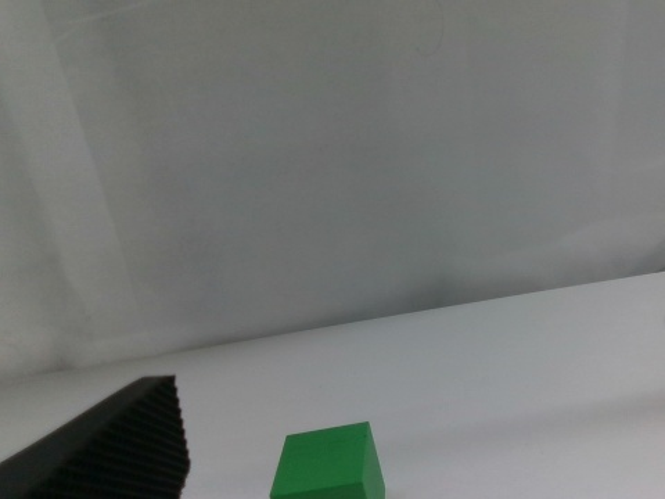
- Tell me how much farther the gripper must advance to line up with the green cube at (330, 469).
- About 0.168 meters.
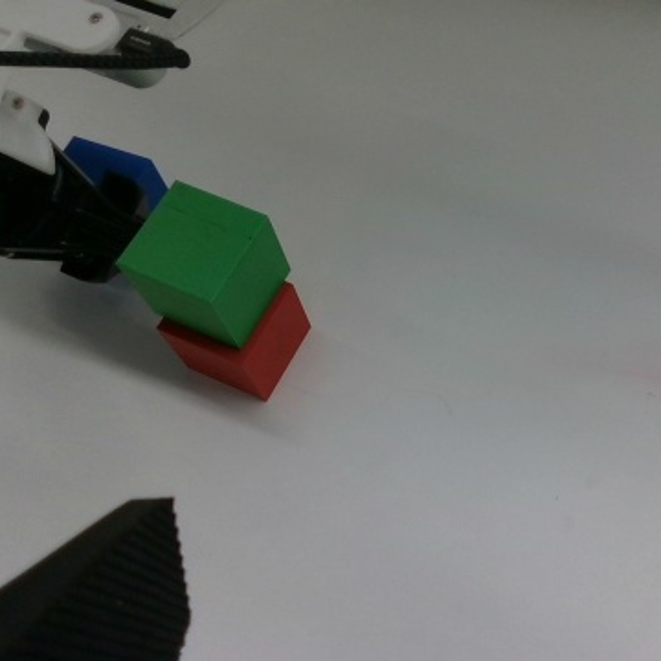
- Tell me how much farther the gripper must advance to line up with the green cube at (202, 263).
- About 0.267 meters.
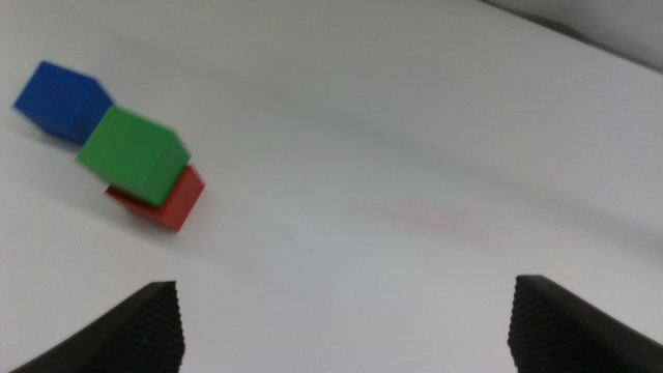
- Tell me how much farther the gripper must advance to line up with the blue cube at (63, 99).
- About 0.296 meters.
